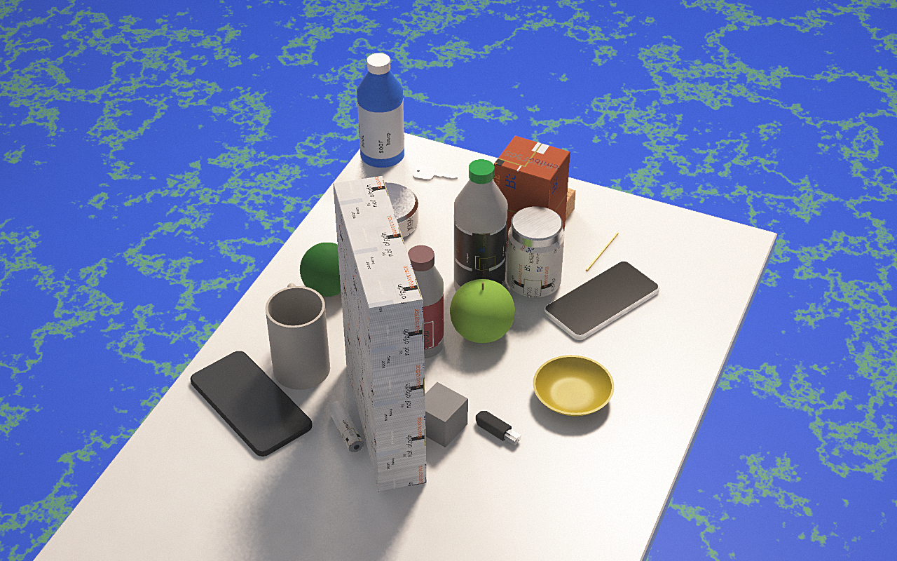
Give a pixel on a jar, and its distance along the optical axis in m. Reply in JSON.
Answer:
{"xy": [535, 252], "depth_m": 1.688}

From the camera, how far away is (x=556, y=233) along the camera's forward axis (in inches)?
66.34

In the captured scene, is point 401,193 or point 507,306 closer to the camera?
point 507,306

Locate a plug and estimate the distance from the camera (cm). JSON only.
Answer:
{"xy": [497, 427], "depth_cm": 157.3}

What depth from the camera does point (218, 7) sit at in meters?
3.510

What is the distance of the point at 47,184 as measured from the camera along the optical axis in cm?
300.5

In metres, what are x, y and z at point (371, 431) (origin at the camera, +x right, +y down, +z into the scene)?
(-0.081, 0.159, 1.496)

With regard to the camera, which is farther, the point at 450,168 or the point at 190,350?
the point at 190,350

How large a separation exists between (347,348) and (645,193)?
1483mm

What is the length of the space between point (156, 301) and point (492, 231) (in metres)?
1.244

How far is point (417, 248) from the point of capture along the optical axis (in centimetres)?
159.7

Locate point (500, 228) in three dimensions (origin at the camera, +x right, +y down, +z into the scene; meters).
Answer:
(0.061, -0.062, 1.672)

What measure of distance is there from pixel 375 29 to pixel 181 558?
217.2 cm

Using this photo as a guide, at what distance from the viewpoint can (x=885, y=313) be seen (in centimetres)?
271.5

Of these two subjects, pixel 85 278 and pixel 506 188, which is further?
pixel 85 278

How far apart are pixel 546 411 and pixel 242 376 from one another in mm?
354

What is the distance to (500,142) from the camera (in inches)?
122.40

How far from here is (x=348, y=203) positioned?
57.11 inches

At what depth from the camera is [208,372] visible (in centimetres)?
164.3
